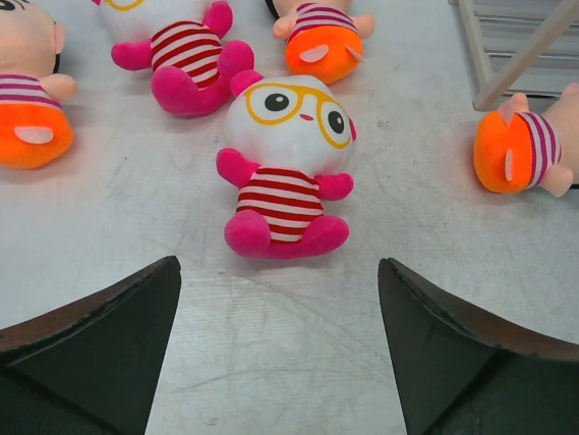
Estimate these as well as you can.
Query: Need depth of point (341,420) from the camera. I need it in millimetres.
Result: 356 millimetres.
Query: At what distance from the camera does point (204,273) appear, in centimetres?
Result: 38.6 centimetres.
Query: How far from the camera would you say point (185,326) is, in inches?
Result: 14.5 inches.
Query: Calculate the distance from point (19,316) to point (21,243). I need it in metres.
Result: 0.067 metres.
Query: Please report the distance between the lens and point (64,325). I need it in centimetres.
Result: 8.3 centimetres.
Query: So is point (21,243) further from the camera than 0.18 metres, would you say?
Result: Yes.
